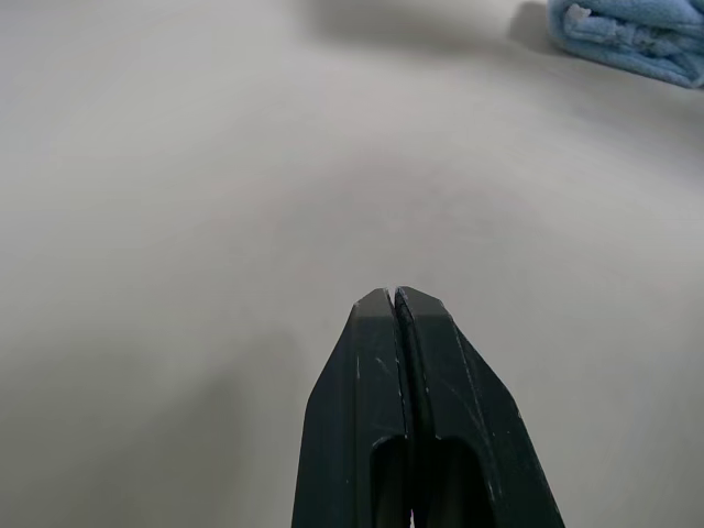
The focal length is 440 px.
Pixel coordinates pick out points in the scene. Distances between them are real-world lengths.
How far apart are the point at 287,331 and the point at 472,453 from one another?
92 mm

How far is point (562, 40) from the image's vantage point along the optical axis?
354mm

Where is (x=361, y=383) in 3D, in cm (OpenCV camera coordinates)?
(0.1, 1.7, 6.3)

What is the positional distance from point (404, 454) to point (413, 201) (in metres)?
0.154

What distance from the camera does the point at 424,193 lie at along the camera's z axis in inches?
8.11

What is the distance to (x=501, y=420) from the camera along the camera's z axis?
61 millimetres

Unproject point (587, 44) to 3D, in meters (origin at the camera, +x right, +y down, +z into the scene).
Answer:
(0.194, -0.183, 0.353)

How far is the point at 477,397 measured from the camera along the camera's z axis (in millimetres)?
63

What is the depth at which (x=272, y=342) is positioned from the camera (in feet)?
0.448

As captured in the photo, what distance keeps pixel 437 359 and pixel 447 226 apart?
0.133 m

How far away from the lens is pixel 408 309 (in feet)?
0.260

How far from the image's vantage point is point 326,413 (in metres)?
0.062

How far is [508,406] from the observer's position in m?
0.063

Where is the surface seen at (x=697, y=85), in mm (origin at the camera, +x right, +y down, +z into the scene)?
(281, -147, 347)

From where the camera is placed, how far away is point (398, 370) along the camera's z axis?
66 mm

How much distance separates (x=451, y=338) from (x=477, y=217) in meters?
0.139
